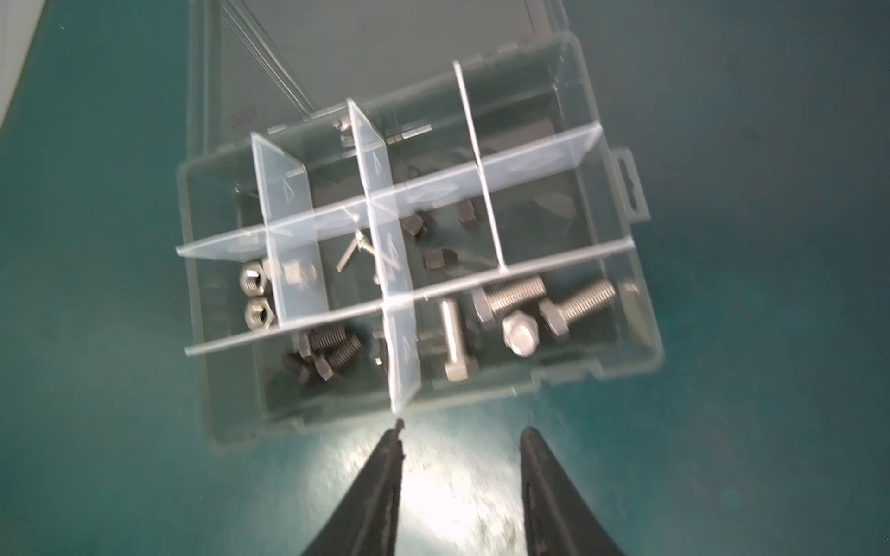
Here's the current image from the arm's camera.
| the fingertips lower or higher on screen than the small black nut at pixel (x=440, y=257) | Lower. |
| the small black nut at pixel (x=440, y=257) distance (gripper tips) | 15.4 cm. |
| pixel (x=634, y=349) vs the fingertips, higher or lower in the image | Higher. |
